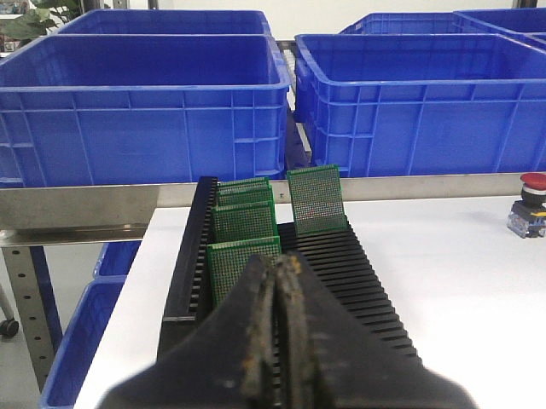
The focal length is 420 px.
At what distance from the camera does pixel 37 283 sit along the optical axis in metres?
0.766

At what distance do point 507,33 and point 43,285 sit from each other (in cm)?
105.1

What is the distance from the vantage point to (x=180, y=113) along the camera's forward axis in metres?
0.550

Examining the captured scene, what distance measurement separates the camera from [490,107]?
590mm

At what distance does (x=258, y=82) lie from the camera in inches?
32.81

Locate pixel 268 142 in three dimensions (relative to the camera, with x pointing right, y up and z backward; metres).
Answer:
(-0.008, 0.060, -0.586)

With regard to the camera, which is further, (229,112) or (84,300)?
(84,300)

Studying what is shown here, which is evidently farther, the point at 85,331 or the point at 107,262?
the point at 107,262

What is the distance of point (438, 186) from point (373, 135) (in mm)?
138

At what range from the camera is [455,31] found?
3.610 ft

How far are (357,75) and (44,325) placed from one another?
0.781m

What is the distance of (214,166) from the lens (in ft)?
1.963

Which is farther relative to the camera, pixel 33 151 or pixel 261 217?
pixel 33 151

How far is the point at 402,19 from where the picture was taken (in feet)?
5.750

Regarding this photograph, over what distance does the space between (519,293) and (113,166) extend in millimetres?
514

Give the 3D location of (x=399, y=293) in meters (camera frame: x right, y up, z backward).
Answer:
(0.127, -0.109, -0.424)

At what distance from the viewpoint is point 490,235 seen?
0.532m

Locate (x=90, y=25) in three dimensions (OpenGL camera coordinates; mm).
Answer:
(-425, 372, -977)

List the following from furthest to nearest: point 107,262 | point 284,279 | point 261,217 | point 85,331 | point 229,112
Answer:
1. point 107,262
2. point 85,331
3. point 229,112
4. point 261,217
5. point 284,279

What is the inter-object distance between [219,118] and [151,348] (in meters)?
0.306

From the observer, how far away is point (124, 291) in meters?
0.425

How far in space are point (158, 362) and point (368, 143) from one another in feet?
1.856

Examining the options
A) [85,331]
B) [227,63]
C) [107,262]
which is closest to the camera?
[227,63]
